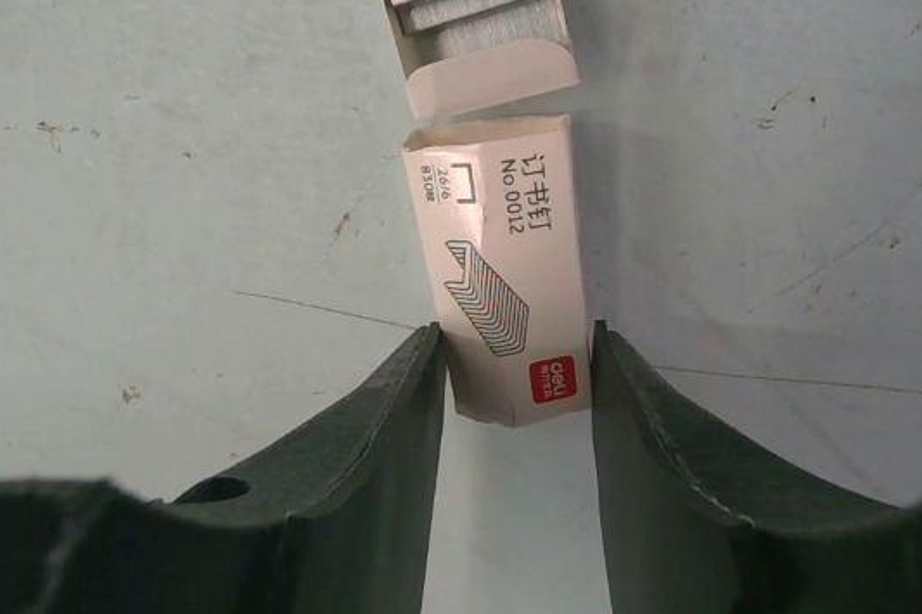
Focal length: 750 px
### Longest side of the small cardboard box at pixel <488, 170> — how long?
0.056 m

### Edge to edge, how wide is the small cardboard box at pixel <488, 170>?
0.027 m

### Range to the small cardboard box at pixel <488, 170>?
0.124 m

